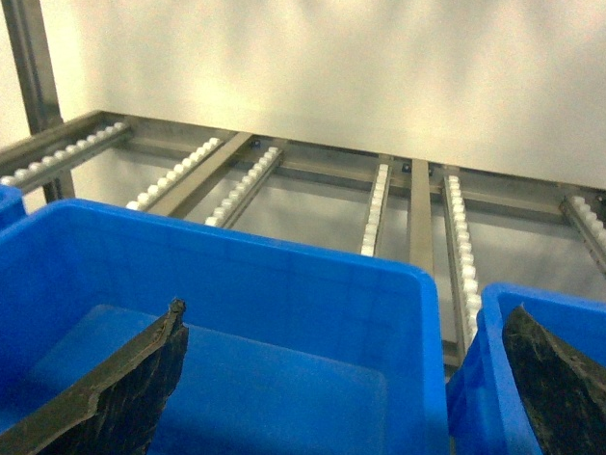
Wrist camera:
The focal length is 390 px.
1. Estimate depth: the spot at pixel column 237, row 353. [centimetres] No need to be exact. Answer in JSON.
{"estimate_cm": 47}
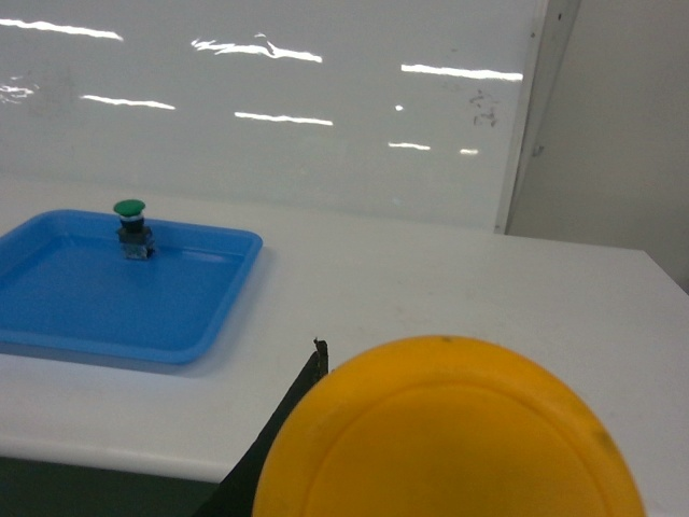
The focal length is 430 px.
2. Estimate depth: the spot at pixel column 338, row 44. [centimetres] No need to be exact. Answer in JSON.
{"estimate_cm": 71}
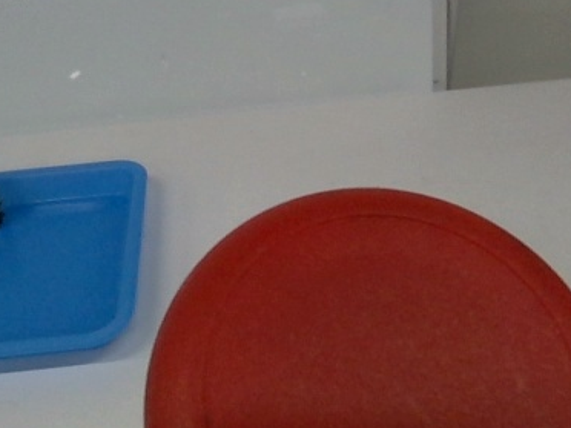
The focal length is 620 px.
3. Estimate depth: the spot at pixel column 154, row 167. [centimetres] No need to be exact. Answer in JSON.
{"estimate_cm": 69}
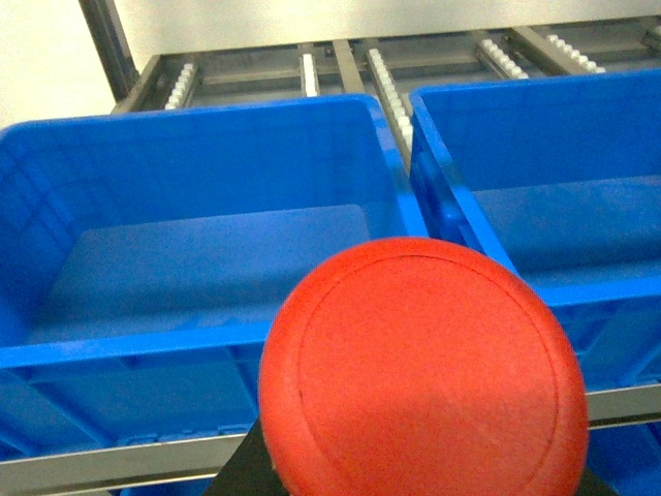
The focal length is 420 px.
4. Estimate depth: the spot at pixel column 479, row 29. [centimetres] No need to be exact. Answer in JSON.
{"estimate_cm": 103}
